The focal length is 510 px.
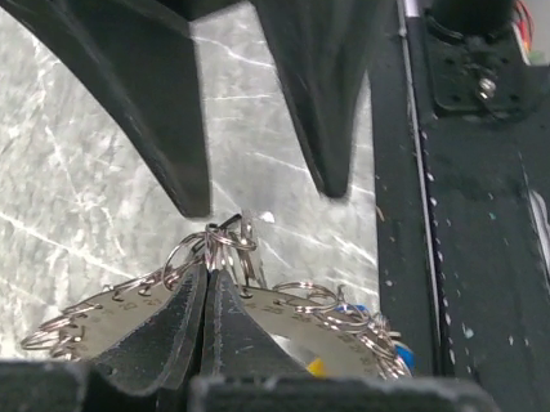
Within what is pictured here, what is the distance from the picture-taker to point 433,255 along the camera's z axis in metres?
0.329

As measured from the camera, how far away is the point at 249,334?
0.095 metres

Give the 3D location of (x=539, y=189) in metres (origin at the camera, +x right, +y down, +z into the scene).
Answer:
(0.172, -0.010, 0.344)

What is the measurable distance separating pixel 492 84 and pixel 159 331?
0.364 m

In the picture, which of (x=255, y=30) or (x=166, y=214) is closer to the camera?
(x=166, y=214)

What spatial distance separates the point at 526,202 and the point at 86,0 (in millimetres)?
299

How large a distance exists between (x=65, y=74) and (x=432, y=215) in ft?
1.098

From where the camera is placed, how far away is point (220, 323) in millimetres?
100

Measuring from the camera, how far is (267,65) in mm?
434

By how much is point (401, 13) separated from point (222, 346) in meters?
0.443

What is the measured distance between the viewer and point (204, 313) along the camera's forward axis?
0.109 metres

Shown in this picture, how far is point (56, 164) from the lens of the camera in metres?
0.385

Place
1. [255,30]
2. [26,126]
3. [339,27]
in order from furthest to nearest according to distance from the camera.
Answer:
1. [255,30]
2. [26,126]
3. [339,27]

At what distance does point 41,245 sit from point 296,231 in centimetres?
18.0

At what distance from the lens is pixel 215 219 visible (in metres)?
0.349

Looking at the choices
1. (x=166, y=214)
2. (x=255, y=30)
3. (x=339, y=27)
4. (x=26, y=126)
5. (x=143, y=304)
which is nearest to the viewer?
(x=339, y=27)

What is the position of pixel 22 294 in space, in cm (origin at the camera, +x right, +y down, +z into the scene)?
(-17.0, 5.9, 32.4)

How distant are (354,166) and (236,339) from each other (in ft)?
0.948

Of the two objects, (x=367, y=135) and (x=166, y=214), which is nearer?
(x=166, y=214)

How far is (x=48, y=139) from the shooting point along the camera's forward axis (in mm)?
401

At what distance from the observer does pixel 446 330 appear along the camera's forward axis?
298 mm

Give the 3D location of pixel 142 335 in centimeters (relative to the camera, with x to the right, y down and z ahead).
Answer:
(-2.5, 2.4, 9.2)

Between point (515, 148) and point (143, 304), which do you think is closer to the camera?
point (143, 304)
